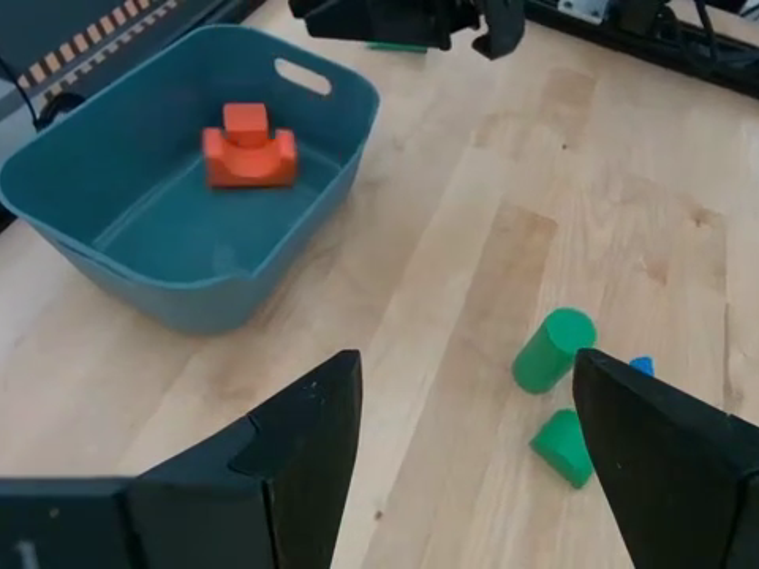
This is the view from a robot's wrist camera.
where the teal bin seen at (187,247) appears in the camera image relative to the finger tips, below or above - above
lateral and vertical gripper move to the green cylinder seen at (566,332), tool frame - 0.07 m right, 0.06 m down
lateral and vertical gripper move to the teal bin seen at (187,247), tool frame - 0.17 m left, 0.04 m down
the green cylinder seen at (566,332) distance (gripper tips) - 0.19 m
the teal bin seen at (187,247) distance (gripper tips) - 0.29 m
